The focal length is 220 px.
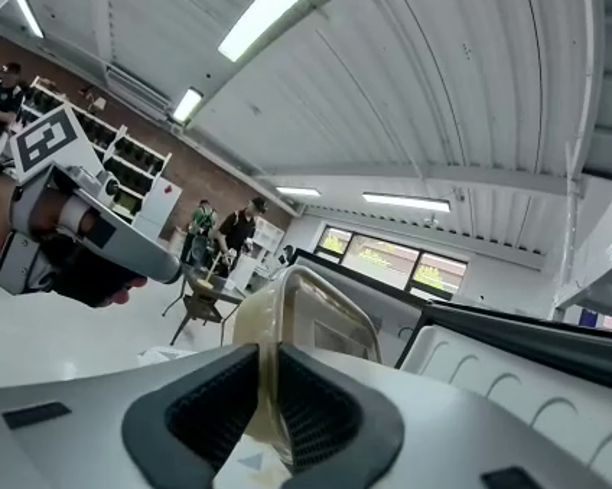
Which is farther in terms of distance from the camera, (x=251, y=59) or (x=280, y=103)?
(x=280, y=103)

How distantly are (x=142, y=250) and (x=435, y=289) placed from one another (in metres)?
4.274

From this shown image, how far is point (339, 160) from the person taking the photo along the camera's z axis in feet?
10.467

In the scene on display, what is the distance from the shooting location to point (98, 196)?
0.485ft

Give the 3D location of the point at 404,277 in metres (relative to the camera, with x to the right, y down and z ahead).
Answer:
(1.840, 0.617, 3.968)

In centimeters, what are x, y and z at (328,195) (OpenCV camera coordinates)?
(49.1, -104.7, 463.7)

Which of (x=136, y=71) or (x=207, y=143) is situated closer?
(x=136, y=71)

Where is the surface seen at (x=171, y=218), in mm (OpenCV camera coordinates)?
(-2676, -509, 3809)

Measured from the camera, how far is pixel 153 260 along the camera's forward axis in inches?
5.61

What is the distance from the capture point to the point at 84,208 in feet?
0.363

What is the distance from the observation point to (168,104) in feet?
9.375

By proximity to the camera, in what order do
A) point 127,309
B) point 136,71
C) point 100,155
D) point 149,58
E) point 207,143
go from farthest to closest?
1. point 207,143
2. point 100,155
3. point 136,71
4. point 149,58
5. point 127,309

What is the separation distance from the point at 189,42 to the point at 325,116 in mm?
1806

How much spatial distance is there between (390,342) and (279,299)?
57.2 centimetres

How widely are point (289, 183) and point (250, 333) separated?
4.273m

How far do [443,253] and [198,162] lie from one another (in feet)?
16.390

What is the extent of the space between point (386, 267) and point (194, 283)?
357.1 cm

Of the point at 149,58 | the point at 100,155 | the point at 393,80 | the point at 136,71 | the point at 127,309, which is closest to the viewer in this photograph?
the point at 393,80

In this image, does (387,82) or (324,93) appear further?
(324,93)

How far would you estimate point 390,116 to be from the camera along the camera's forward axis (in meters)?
1.857

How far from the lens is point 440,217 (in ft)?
10.946

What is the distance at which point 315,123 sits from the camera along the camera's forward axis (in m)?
2.558

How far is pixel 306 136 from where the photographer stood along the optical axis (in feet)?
9.548
